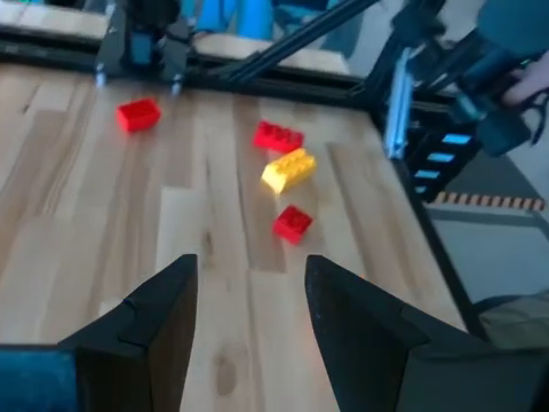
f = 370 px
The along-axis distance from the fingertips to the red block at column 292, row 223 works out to 10.7 inches.
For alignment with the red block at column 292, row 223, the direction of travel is right.
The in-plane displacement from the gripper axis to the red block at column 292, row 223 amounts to 2.4 inches to the right and 3.7 inches down.
